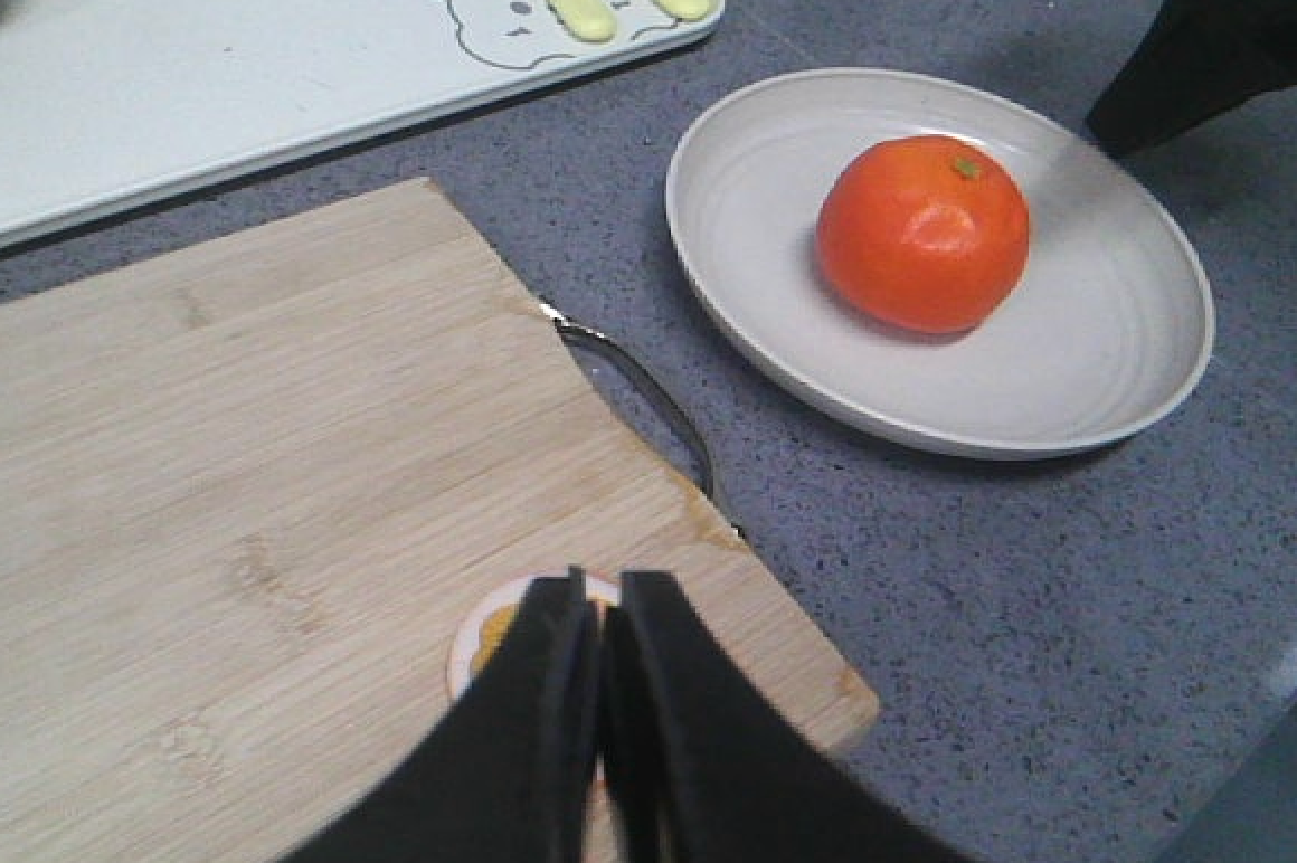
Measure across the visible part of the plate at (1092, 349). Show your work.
Actual span ~ 19.4 cm
Edges: (668, 166), (1206, 368)
Span in the image = sqrt((1206 - 668)**2 + (368 - 166)**2) = 575 px
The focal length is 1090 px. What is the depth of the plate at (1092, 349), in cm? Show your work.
Distance = focal length * actual span / span in the image = 1090 * 19.4 / 575 = 36.8 cm
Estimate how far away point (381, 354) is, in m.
0.338
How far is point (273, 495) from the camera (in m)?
0.300
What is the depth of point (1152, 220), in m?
0.424
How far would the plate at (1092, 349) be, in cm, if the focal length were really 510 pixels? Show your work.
Distance = focal length * actual span / span in the image = 510 * 19.4 / 575 = 17.2 cm
